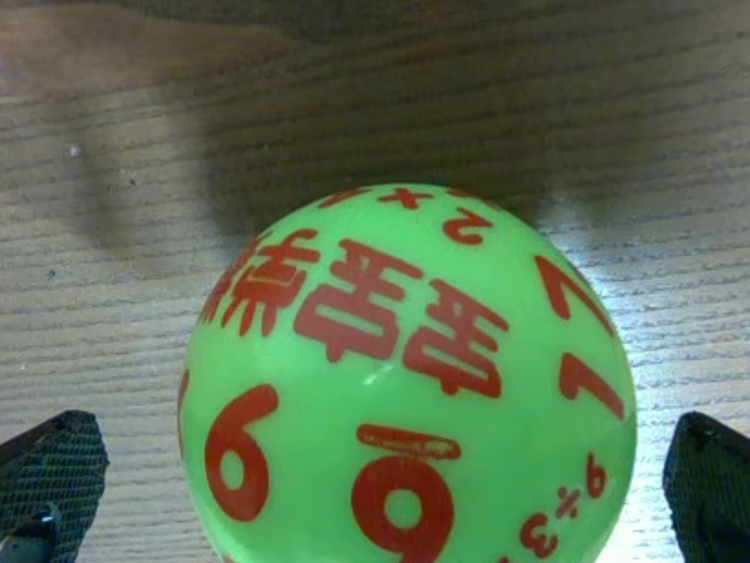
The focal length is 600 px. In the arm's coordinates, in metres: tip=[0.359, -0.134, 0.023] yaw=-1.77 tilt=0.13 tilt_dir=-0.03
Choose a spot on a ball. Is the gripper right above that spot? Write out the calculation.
Ball: pixel (408, 415)
Where the gripper would land: (373, 342)
Error right in the image ≈ 0.005 m
Error up in the image ≈ 0.026 m (measured parallel to the ground, though from here the point appears below the landing spot)
Image right, in the arm's axes = (cos(yaw), sin(yaw)) = (cos(-1.77), sin(-1.77)) = (-0.198, -0.980)
Image up, in the arm's axes = (-sin(yaw), cos(yaw)) = (0.980, -0.198)
Move = error right · image right + error up · image up = 0.005 · (-0.198, -0.980) + 0.026 · (0.980, -0.198) = (0.024, -0.010) m
Goal = tip + move = (0.359, -0.134) + (0.024, -0.010) = (0.383, -0.144) m
Distance to move = √(0.024² + (-0.010)²) = 0.026 m
Lined up (within 0.02 m)? 0.026 ≥ 0.02, so no
